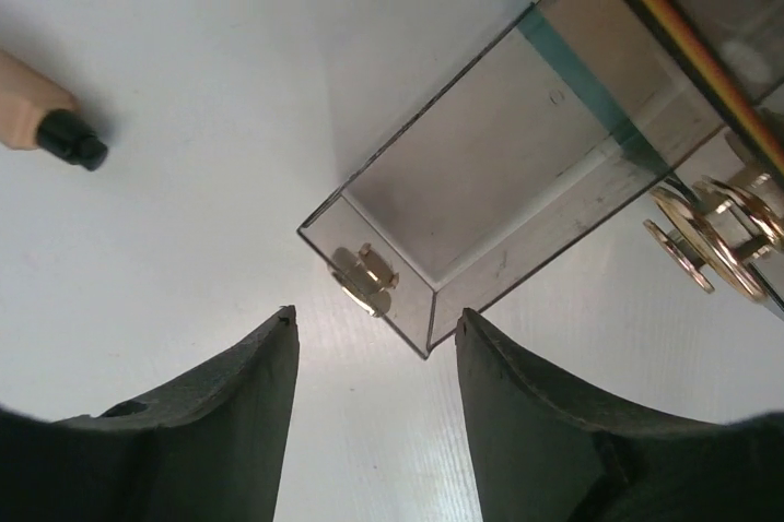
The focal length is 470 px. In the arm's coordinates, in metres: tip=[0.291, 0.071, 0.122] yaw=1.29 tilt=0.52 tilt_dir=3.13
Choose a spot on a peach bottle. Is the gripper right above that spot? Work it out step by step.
Peach bottle: pixel (12, 103)
Going straight down, the gripper lands at: (410, 215)
Gap right in the image ~ -0.193 m
Gap up in the image ~ 0.058 m
Image right, in the arm's axes = (cos(yaw), sin(yaw)) = (cos(1.29), sin(1.29)) = (0.277, 0.961)
Image up, in the arm's axes = (-sin(yaw), cos(yaw)) = (-0.961, 0.277)
Move = gap right * image right + gap up * image up = -0.193 * (0.277, 0.961) + 0.058 * (-0.961, 0.277) = (-0.109, -0.169) m
New position = tip + move = (0.291, 0.071) + (-0.109, -0.169) = (0.182, -0.098) m
Length of the move = sqrt((-0.109)**2 + (-0.169)**2) = 0.201 m
Lined up (within 0.02 m)? 0.201 >= 0.02, so no
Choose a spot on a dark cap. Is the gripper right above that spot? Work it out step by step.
Dark cap: pixel (67, 137)
Going straight down, the gripper lands at: (410, 215)
Gap right in the image ~ -0.174 m
Gap up in the image ~ 0.041 m
Image right, in the arm's axes = (cos(yaw), sin(yaw)) = (cos(1.29), sin(1.29)) = (0.277, 0.961)
Image up, in the arm's axes = (-sin(yaw), cos(yaw)) = (-0.961, 0.277)
Move = gap right * image right + gap up * image up = -0.174 * (0.277, 0.961) + 0.041 * (-0.961, 0.277) = (-0.088, -0.156) m
New position = tip + move = (0.291, 0.071) + (-0.088, -0.156) = (0.203, -0.085) m
Length of the move = sqrt((-0.088)**2 + (-0.156)**2) = 0.179 m
Lined up (within 0.02 m)? 0.179 >= 0.02, so no
